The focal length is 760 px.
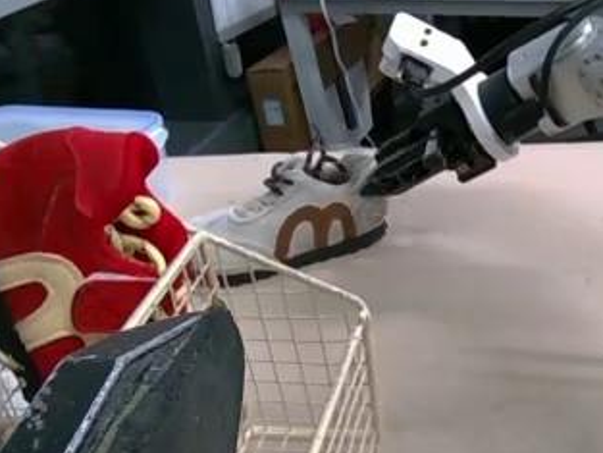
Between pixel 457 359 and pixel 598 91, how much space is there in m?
0.178

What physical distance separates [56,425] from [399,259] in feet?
1.645

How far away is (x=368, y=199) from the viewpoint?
0.565m

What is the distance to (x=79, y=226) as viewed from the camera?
0.926 feet

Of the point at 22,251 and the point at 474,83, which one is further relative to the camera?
the point at 474,83

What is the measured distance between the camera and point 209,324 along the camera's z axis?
0.093 meters

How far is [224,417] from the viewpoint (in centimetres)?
9.3

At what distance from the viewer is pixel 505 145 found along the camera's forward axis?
0.489 metres

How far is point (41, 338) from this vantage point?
295mm

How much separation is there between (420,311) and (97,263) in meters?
0.264

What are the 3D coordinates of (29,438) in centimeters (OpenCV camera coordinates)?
(-2.3, 1.8, 6.7)

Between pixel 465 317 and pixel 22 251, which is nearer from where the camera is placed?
pixel 22 251

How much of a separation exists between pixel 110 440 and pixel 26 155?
9.43 inches

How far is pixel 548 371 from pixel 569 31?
0.651 ft

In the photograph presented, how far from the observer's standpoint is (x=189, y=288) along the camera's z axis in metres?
0.324

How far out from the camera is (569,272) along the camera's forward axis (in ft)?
1.654

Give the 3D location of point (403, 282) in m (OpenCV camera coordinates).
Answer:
(0.073, 0.039, 0.535)

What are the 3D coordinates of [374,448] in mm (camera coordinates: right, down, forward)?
(38, 114, 386)

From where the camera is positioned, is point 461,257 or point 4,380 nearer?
point 4,380

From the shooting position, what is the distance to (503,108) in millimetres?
477

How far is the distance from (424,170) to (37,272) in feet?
1.002
